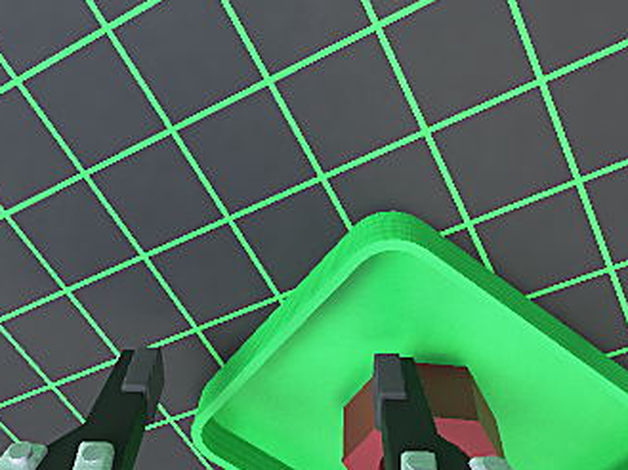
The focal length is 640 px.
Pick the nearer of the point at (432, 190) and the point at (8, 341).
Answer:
The point at (432, 190)
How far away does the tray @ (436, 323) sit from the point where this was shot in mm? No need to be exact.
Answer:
175 mm
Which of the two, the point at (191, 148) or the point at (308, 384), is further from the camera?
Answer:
The point at (308, 384)
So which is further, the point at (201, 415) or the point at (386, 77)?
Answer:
The point at (201, 415)
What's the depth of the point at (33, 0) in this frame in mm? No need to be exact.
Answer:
141 mm
